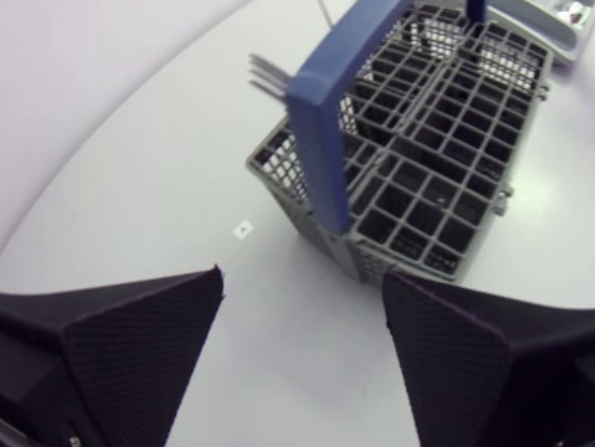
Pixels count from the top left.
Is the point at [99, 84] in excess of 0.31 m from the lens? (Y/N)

Y

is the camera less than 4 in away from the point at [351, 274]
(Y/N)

N

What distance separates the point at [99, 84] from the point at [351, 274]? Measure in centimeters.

50.8 cm

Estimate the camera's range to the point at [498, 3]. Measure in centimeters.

35.5 cm

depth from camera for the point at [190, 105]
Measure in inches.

17.2 in

